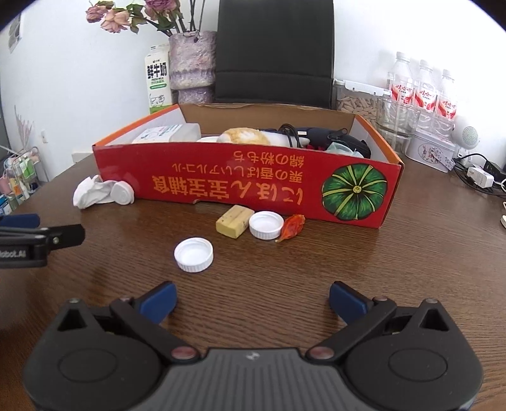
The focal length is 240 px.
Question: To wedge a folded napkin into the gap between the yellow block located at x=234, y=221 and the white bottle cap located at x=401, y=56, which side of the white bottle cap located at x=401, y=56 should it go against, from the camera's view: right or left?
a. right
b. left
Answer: b

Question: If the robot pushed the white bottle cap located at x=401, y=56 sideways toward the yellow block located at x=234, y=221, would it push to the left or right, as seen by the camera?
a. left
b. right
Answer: a

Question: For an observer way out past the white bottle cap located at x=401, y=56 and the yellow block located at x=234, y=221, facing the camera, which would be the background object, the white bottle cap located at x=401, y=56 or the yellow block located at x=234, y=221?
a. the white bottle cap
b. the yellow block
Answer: b

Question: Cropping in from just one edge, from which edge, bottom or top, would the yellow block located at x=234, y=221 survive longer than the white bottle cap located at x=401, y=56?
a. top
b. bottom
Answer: a

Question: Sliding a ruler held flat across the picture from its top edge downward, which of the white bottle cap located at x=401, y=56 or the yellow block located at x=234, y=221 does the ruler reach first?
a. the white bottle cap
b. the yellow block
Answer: a

